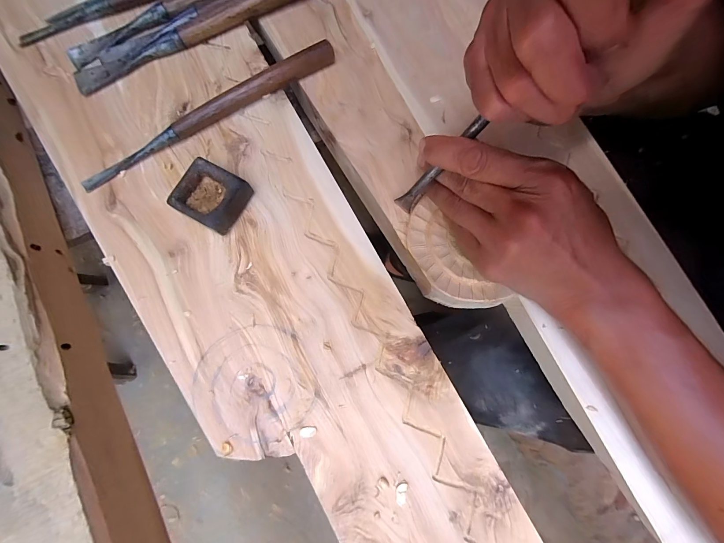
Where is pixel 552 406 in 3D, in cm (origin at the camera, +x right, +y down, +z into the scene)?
(19.6, 13.9, 33.6)

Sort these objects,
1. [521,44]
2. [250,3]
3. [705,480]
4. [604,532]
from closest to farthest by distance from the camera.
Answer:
[521,44] → [705,480] → [250,3] → [604,532]

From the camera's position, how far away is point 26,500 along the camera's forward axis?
0.23 meters

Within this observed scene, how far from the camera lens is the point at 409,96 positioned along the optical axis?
30.4 cm

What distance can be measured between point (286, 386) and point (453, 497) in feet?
0.49

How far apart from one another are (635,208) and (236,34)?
0.39 m

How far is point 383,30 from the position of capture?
317 mm

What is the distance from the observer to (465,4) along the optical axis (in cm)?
31.8

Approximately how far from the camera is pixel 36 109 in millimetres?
310

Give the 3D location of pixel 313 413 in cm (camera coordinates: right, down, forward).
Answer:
(-3.8, 11.1, 25.4)

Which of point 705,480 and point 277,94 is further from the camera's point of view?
point 277,94

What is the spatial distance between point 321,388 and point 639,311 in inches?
9.00

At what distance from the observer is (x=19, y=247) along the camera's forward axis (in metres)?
0.28

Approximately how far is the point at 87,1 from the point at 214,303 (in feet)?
1.09

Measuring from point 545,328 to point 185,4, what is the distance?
43.6cm

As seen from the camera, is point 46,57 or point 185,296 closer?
point 185,296

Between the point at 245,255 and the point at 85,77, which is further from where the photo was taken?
the point at 85,77

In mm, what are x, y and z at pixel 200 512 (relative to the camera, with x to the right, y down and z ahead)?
(-376, 562, 762)

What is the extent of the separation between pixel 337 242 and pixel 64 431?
249mm

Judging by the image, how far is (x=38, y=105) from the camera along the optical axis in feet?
1.02

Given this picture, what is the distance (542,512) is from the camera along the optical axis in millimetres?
757

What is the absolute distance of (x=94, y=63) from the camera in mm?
311

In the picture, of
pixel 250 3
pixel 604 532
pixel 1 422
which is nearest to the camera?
pixel 1 422
